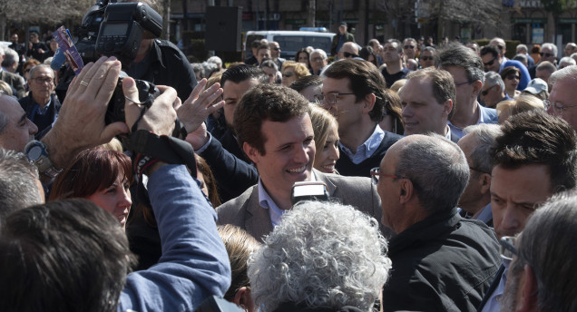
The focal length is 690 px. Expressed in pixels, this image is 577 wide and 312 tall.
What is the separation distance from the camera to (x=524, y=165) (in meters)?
3.03

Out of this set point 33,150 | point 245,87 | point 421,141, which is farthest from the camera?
point 245,87

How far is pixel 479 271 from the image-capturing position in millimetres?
2890

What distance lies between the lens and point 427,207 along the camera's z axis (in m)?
3.13

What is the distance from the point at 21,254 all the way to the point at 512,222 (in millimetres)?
2157

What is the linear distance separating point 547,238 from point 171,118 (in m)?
1.25

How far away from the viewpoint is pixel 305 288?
2.04m

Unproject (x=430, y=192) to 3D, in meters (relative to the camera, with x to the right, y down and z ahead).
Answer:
(0.64, 0.17, 3.14)

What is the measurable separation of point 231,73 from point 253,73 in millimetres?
173

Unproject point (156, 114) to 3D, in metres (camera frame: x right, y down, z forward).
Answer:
(-0.43, -0.13, 2.26)

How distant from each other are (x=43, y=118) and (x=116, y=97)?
276 inches

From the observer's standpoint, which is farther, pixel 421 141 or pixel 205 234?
pixel 421 141

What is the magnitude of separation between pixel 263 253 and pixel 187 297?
39 cm

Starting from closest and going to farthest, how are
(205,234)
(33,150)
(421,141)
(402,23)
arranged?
(205,234) < (33,150) < (421,141) < (402,23)

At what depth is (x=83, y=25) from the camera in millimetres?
3296

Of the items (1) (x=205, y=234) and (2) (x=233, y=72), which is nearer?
(1) (x=205, y=234)

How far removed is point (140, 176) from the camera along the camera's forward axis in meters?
2.18

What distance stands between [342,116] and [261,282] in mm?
3034

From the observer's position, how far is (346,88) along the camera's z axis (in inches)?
201

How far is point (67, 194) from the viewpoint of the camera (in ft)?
10.4

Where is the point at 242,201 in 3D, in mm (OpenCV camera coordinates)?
(-243, 243, 3684)

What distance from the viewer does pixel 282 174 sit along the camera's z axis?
3.62 meters

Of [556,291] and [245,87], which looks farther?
[245,87]
